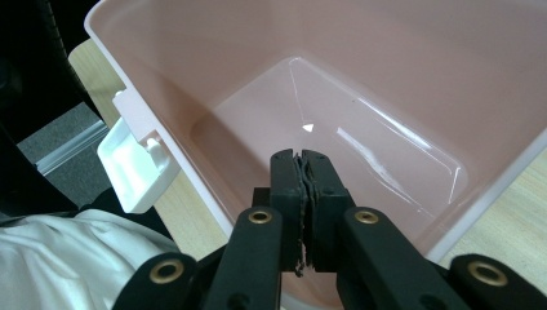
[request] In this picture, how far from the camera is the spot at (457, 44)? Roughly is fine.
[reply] approximately 0.15 m
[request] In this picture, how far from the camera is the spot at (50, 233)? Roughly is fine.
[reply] approximately 0.24 m
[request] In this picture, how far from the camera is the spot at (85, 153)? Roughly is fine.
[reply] approximately 1.17 m
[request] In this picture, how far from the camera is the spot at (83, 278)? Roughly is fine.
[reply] approximately 0.21 m
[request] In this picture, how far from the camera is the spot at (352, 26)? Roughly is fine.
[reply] approximately 0.21 m
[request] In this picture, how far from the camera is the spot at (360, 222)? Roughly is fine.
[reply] approximately 0.07 m
